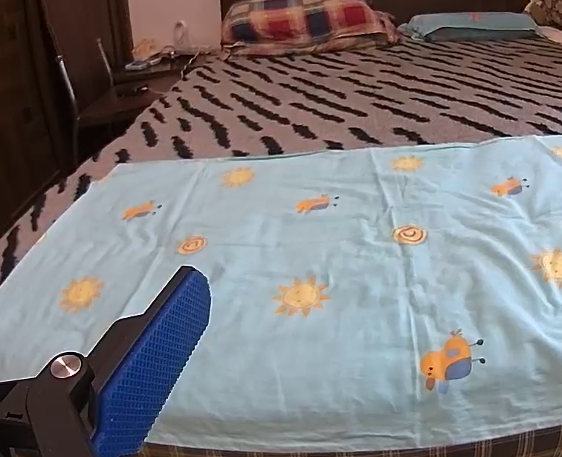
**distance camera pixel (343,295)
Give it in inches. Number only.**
19.2

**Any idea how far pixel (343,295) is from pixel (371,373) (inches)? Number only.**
4.5

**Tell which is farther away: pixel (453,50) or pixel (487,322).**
pixel (453,50)

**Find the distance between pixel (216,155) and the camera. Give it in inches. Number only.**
35.5

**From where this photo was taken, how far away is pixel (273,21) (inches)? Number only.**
64.0

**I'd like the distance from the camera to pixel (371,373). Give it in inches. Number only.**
15.3

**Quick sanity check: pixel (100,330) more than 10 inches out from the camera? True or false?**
true

